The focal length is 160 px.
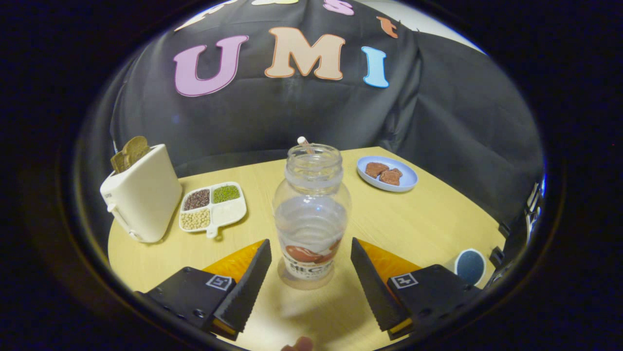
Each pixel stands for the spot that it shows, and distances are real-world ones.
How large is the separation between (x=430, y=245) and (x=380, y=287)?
9.88 inches

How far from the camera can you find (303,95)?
1.749 ft

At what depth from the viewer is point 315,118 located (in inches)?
24.07

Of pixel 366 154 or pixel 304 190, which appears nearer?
pixel 304 190

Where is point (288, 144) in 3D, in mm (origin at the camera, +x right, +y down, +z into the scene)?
(-112, -177, 629)

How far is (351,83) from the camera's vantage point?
1.874 feet

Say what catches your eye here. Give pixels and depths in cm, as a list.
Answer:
- counter (418, 219): 29.3 cm

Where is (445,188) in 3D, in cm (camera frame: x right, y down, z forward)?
(44.3, 2.6, 41.4)

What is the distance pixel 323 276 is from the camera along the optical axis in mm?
171

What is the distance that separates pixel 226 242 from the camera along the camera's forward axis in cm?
22.7

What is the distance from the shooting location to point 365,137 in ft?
2.504

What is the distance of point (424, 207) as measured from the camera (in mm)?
330

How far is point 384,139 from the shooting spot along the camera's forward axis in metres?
0.826

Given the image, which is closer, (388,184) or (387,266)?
(387,266)

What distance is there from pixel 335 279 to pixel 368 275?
123mm

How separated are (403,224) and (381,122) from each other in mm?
678

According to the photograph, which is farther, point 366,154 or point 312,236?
point 366,154

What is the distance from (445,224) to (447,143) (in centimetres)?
74.2
